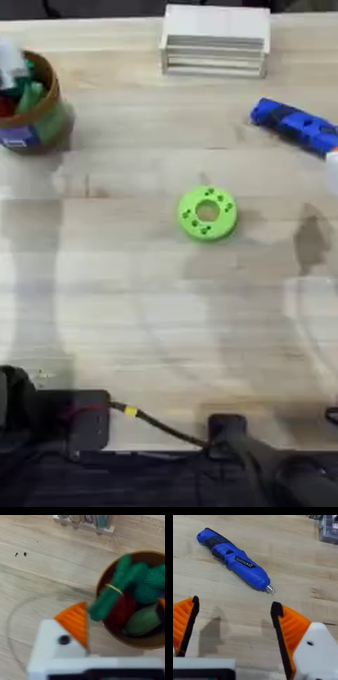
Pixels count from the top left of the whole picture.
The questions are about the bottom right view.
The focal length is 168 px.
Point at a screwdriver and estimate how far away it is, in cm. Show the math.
Position in the image: (235, 558)
Edges: (202, 530), (272, 592)
Apparent size = √((272 - 202)² + (592 - 530)²) = 94 px
True size ≈ 22.1 cm
Distance from the camera = focal length × true size / apparent size = 168 × 22.1 / 94 = 39.5 cm
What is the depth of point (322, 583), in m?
0.420
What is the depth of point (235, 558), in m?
0.373
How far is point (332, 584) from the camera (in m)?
0.422
